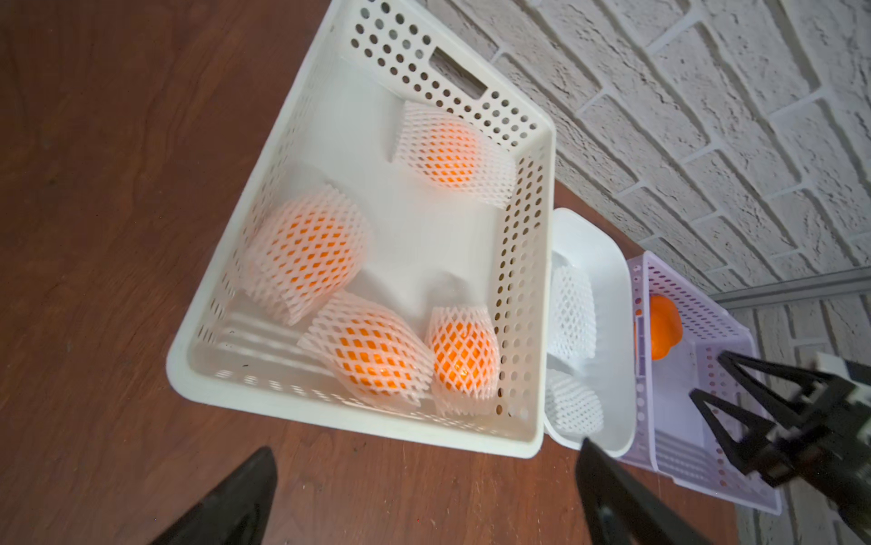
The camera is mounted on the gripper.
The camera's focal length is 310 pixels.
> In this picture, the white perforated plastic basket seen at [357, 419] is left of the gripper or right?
Left, no doubt.
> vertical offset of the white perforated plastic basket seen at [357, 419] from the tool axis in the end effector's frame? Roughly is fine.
You'd move 63 mm down.
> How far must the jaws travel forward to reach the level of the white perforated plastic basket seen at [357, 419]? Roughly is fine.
Approximately 65 mm.
